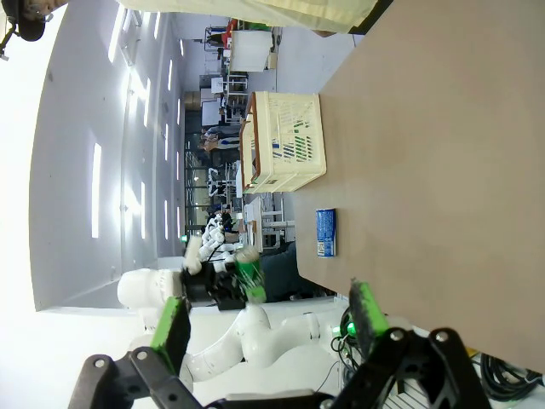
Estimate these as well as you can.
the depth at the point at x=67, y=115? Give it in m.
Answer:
2.301 metres
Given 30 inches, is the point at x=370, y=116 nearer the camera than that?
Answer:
yes
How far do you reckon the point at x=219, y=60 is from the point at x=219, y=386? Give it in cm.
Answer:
537.7 centimetres
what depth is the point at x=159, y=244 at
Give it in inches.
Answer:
187.7 inches
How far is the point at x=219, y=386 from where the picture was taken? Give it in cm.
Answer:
146.5 centimetres
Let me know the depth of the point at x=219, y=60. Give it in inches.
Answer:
206.1 inches
